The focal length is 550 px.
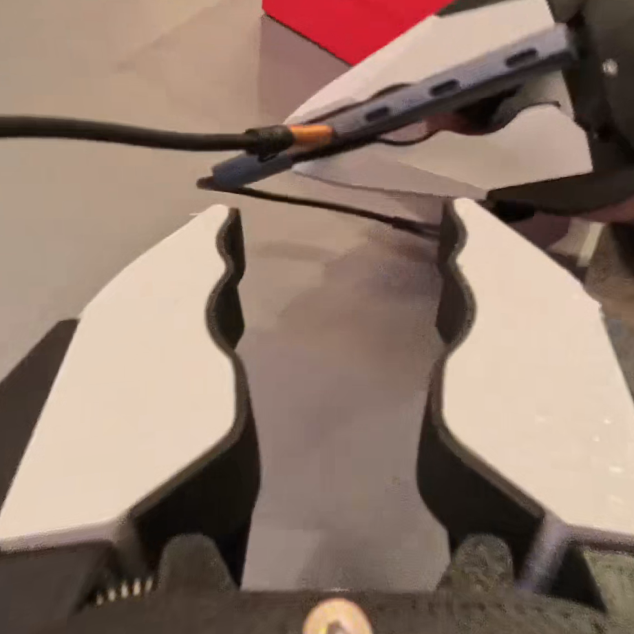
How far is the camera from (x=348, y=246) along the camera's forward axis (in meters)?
0.31

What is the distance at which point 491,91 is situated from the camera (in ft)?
0.47

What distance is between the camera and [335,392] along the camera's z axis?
26.5 centimetres

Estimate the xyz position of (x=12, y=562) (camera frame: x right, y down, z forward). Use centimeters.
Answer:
(-3.2, 2.5, 6.4)

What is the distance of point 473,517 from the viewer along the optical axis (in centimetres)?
7.2

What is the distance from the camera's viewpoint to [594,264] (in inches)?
51.84

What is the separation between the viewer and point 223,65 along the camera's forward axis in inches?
13.97

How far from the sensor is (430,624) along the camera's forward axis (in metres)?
0.05

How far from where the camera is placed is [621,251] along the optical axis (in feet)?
0.96

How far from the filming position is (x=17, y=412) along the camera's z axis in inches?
3.10
